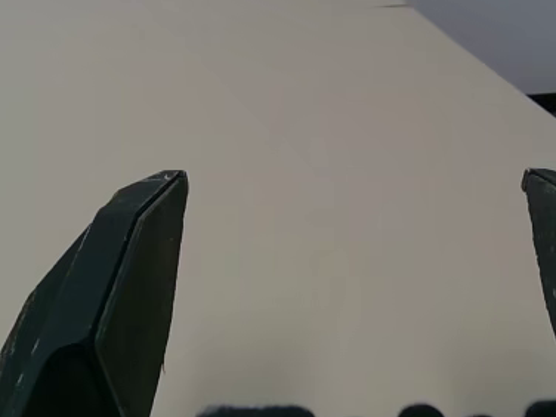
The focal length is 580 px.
* **distance camera to the surface at (110,349):** 3.3 inches
* **farther from viewpoint the surface at (85,259) vs the surface at (478,147):** The surface at (478,147)
* **the surface at (198,226) depth (from camera):** 8.7 inches
